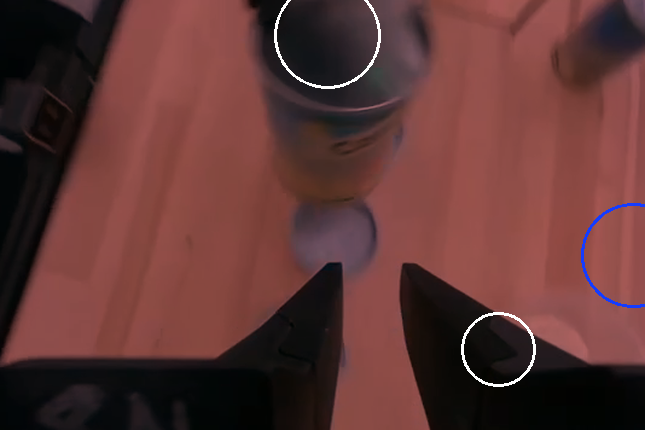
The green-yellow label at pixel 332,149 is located 61 mm from the end effector's fingertips.
